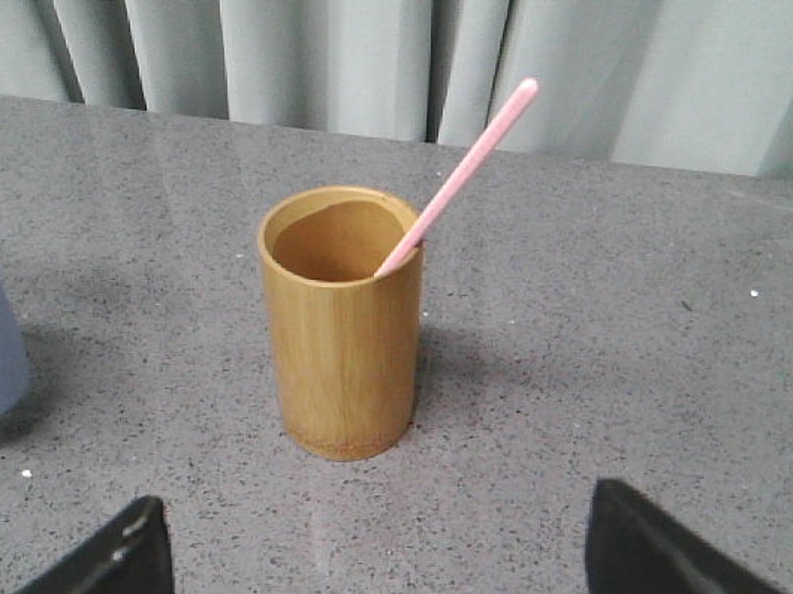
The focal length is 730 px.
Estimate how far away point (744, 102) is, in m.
0.61
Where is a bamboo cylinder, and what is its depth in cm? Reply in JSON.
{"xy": [343, 325], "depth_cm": 33.6}
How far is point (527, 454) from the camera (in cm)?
41.8
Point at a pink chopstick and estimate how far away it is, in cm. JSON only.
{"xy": [525, 90], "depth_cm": 27.9}
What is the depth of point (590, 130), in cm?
67.6
